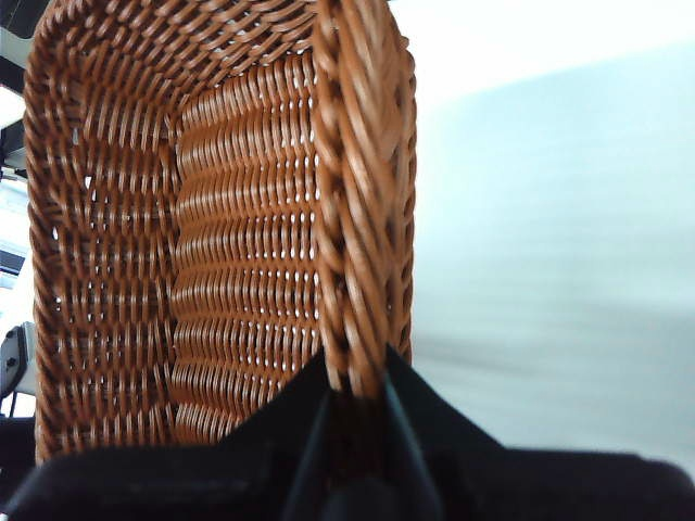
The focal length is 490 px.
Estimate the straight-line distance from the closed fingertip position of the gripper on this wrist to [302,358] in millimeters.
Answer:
72

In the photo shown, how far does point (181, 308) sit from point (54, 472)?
0.640ft

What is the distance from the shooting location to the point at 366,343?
10.6 centimetres

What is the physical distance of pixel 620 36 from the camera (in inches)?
12.30

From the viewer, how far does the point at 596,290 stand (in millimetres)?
270

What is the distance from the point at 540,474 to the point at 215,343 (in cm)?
19.0

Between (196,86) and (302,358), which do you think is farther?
(196,86)

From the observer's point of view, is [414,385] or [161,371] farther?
[161,371]

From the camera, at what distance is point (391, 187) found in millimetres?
111

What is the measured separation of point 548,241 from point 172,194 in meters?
0.22

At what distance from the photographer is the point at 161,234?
0.25 meters

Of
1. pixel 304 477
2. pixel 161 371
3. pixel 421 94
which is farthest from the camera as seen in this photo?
pixel 421 94

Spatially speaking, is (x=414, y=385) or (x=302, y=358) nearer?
(x=414, y=385)

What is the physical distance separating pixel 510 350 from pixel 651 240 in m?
0.10

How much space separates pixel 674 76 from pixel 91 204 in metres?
0.32

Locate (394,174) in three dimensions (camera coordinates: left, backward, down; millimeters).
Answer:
(-9, -118, -21)

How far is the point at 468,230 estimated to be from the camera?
0.34 meters

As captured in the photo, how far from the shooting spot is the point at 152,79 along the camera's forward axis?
0.23 meters

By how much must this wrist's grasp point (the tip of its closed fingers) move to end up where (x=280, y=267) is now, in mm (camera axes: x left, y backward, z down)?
(32, -79, -26)

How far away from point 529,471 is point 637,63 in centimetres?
32.1

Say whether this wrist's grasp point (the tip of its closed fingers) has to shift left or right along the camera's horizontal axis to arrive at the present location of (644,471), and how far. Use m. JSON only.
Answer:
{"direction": "right", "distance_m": 0.032}

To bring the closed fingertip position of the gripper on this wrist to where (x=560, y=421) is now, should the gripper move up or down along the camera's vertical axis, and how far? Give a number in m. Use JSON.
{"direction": "down", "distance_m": 0.056}

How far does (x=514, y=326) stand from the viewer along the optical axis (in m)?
0.29

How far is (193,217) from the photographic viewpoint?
0.24m

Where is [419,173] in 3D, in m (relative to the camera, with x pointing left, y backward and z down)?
(-0.049, -0.381, -0.067)

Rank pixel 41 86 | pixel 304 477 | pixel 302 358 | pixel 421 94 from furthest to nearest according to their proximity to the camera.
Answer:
pixel 421 94 > pixel 41 86 > pixel 302 358 > pixel 304 477

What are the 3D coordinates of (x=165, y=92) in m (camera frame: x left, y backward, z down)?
(0.093, -0.241, -0.081)
